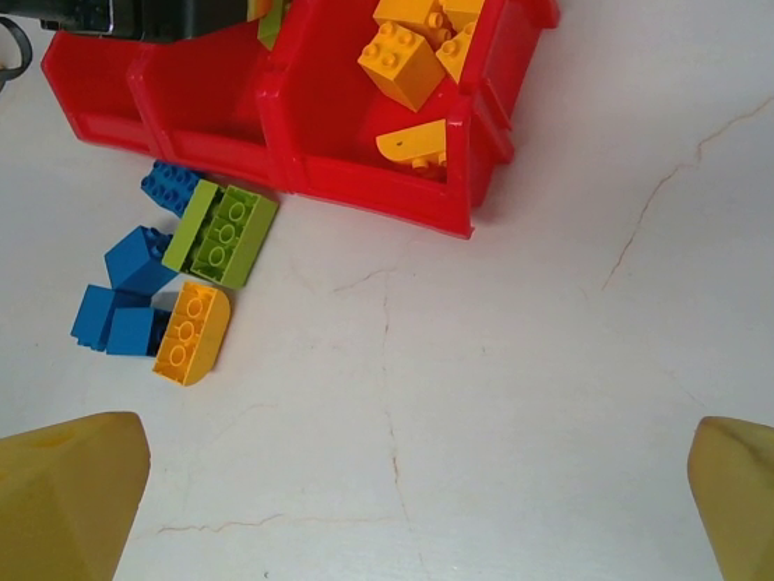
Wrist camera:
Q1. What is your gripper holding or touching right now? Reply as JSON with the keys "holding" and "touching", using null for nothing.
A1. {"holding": null, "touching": null}

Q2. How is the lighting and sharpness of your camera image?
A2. Evenly lit, slightly soft focus

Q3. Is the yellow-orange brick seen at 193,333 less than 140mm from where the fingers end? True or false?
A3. False

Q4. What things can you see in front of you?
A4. I can see blue, green and yellow-orange toy bricks, a red bin with compartments, part of a black object, and my two yellowish gripper fingers over a cracked white surface.

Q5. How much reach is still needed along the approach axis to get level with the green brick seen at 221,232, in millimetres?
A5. 259

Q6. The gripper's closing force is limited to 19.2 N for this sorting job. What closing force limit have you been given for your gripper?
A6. My gripper's closing force is limited to 19.2 N.

